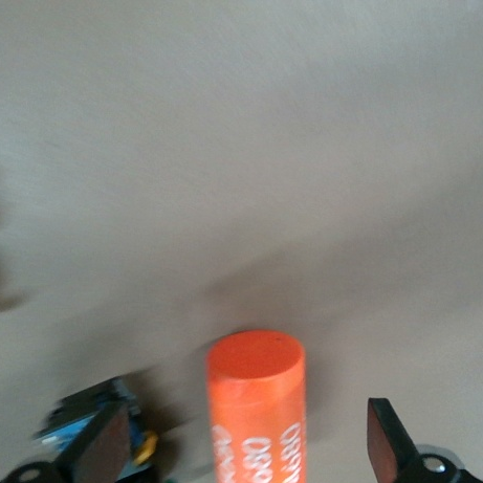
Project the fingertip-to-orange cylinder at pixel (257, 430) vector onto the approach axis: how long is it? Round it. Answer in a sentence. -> The forward offset of the orange cylinder at pixel (257, 430) from the gripper's fingertips along the gripper's axis is 2 centimeters.
